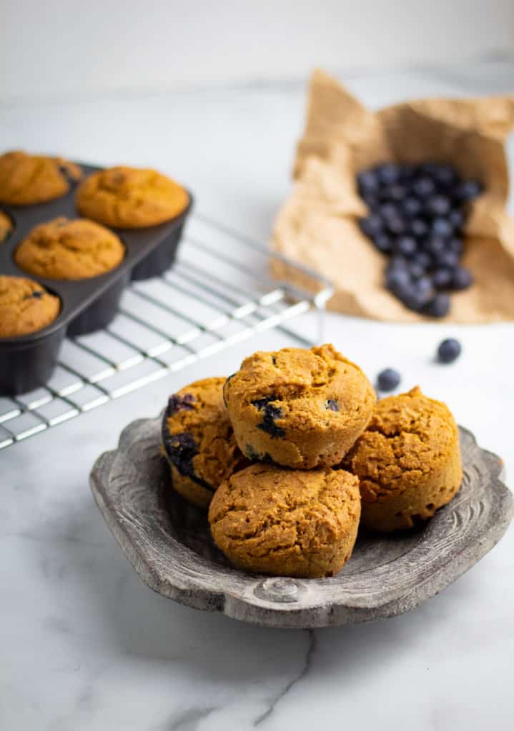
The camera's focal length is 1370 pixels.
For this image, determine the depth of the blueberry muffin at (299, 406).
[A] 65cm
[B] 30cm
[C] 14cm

A

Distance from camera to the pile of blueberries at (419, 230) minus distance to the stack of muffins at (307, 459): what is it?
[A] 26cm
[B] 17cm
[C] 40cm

C

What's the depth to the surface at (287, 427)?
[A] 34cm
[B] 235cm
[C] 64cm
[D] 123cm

C

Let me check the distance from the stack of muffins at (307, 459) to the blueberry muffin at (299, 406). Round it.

3cm

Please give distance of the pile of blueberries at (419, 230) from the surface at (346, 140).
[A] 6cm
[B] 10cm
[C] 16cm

B

